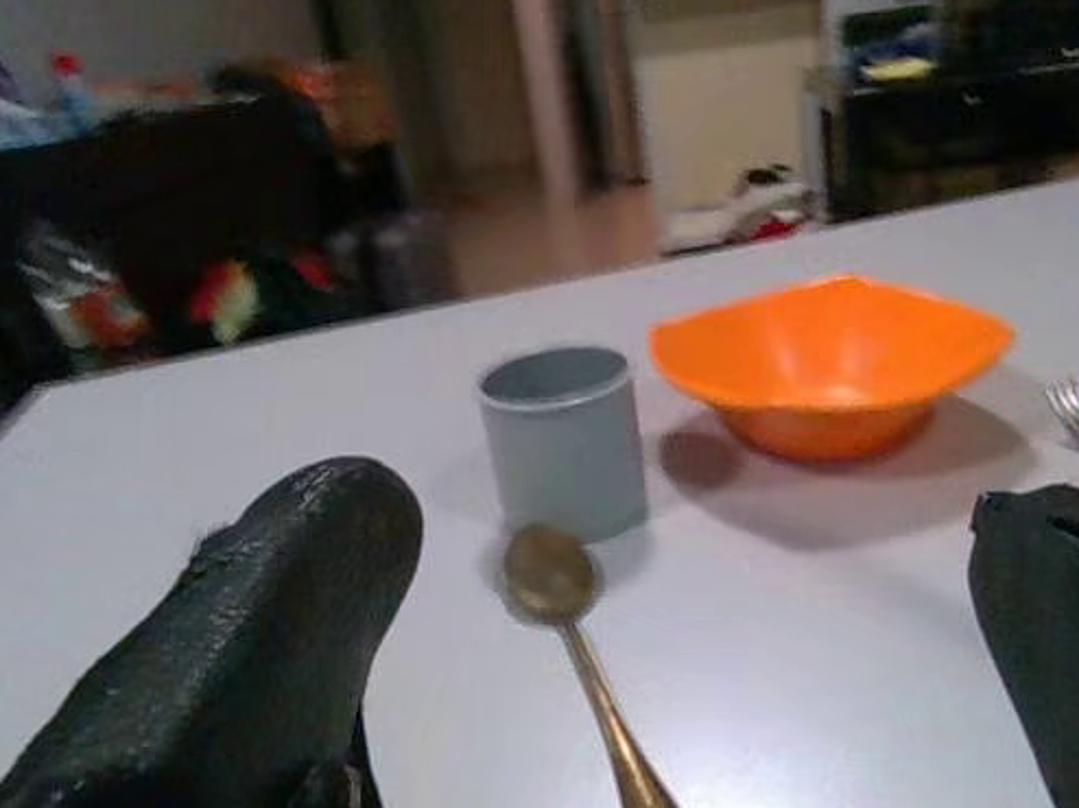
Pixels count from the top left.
farther from viewpoint the gold spoon vs the grey cup: grey cup
the grey cup width, estimated (meters): 0.074
real length of the grey cup (meters): 0.105
range the grey cup to the gold spoon (meters): 0.124
